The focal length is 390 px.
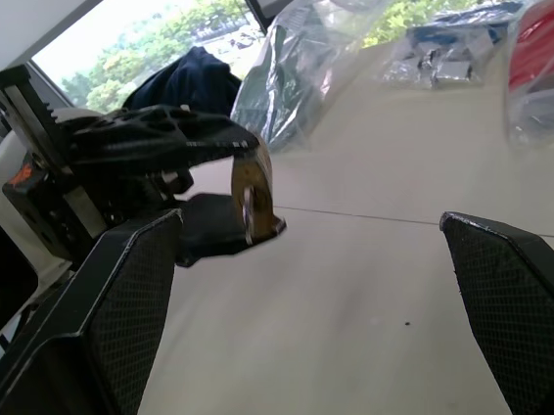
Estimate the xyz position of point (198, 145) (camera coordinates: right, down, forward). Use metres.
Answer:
(-0.023, -0.018, 0.114)

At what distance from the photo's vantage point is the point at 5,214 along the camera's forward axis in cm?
14.0

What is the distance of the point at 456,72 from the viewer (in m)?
0.427

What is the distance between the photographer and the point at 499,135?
13.19 inches

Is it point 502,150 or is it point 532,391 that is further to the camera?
point 502,150

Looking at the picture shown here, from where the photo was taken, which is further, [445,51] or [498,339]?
[445,51]

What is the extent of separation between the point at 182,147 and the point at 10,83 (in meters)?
0.059

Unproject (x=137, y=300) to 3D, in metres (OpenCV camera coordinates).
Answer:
(-0.026, 0.018, 0.073)

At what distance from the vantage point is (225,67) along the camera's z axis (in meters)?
1.100

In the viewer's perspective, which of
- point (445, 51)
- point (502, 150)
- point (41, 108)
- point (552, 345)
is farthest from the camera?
point (445, 51)

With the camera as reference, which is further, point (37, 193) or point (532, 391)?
point (37, 193)

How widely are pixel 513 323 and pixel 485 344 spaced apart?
0.011 m

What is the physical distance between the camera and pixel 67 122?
0.141 metres

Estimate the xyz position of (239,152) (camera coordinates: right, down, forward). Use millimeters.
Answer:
(-11, -16, 111)

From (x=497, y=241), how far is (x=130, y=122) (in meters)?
0.116

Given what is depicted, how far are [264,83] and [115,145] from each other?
1.480 feet

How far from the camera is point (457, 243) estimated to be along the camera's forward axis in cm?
9.5

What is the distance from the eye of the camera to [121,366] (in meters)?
0.066

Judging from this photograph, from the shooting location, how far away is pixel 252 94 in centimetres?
56.5

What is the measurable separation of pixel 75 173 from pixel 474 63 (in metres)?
0.435

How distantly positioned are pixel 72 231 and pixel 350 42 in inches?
20.02

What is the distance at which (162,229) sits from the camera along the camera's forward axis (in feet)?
0.287

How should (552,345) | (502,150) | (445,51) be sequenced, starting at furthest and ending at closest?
(445,51)
(502,150)
(552,345)
